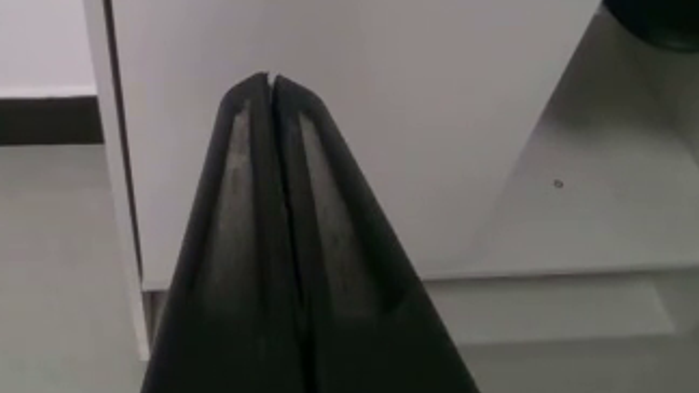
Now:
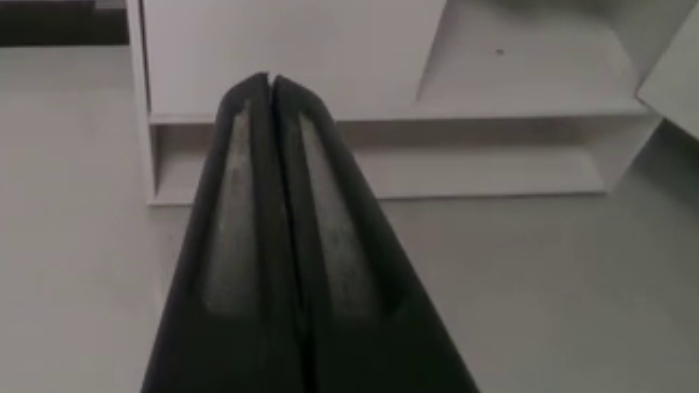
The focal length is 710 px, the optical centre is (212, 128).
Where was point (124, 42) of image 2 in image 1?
[111, 144]
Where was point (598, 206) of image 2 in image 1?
[670, 356]
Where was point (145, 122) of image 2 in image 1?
[129, 295]
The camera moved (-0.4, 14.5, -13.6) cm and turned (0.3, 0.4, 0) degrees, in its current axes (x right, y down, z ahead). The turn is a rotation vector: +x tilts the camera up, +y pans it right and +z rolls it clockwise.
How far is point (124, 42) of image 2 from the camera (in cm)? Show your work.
Same point in image 1: (111, 144)
Lens distortion: small
Corrected for the turn = (111, 144) rotated by (-0.3, -0.4, 0) degrees = (106, 148)
Shift in y = 148 − 42 = 106 px
Pixels from centre = 148 − 128 = 20 px
Depth = (focal length × move down − pixels from centre × move ahead) / shift = (710 × 14.5 − 20 × (-13.6)) / 106 = (10295 − (-272)) / 106 = 10567 / 106 = 99.7 cm
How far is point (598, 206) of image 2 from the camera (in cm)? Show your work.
Same point in image 1: (670, 356)
Lens distortion: small
Corrected for the turn = (670, 356) rotated by (-0.3, -0.4, 0) degrees = (664, 359)
Shift in y = 359 − 206 = 153 px
Pixels from centre = 359 − 128 = 231 px
Depth = (focal length × move down − pixels from centre × move ahead) / shift = (710 × 14.5 − 231 × (-13.6)) / 153 = (10295 − (-3141.6)) / 153 = 13436.6 / 153 = 87.8 cm
